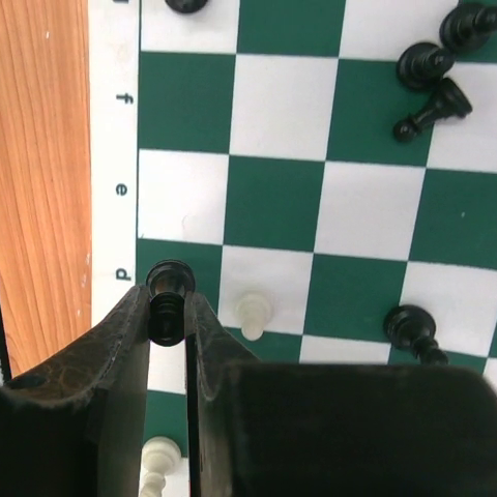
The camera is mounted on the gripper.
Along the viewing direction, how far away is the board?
6.6 in
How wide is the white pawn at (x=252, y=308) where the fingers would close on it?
0.6 in
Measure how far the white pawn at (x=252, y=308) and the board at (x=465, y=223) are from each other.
3.5 in
